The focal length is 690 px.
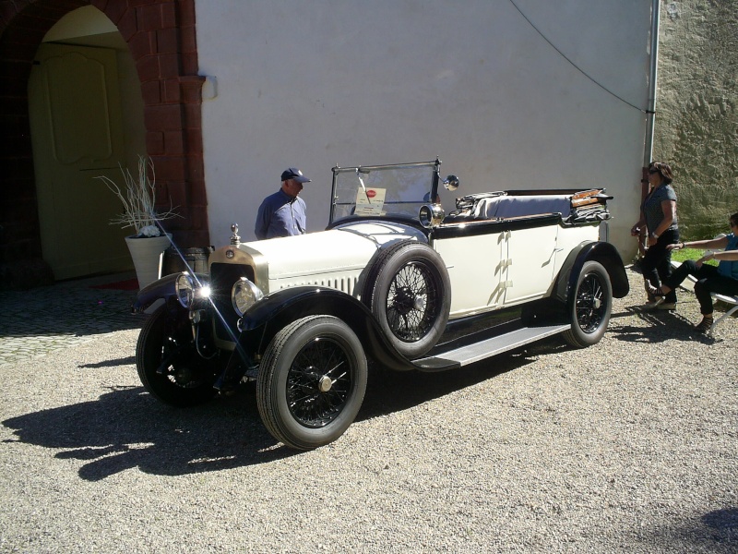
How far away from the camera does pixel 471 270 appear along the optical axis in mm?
5027

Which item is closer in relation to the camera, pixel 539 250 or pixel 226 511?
pixel 226 511

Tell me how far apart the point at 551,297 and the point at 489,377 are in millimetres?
1010

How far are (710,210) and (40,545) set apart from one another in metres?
9.33

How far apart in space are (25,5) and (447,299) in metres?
6.66

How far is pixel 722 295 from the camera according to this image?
20.6 feet

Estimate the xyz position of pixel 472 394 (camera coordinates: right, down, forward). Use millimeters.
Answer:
(723, 819, 4836)

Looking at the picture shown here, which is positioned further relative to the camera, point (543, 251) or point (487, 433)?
point (543, 251)

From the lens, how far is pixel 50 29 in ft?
28.8

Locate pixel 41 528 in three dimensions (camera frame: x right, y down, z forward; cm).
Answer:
(-150, 115, 318)

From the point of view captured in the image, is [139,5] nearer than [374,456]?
No

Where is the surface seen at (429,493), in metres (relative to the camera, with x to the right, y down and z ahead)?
(0.30, 1.06, 3.42)

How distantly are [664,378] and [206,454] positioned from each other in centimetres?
330

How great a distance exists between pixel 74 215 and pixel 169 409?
575cm

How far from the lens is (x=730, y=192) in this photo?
9.64m

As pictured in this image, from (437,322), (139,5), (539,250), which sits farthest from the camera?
(139,5)

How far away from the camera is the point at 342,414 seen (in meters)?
4.08

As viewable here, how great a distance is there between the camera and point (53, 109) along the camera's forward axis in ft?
30.0

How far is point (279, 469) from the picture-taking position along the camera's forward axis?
3.73m

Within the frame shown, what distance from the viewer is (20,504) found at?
11.2 feet

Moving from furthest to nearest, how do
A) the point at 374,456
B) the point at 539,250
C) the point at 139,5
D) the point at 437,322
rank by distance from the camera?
the point at 139,5
the point at 539,250
the point at 437,322
the point at 374,456

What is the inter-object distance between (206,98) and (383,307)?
13.4ft

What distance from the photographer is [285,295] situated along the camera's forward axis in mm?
3912
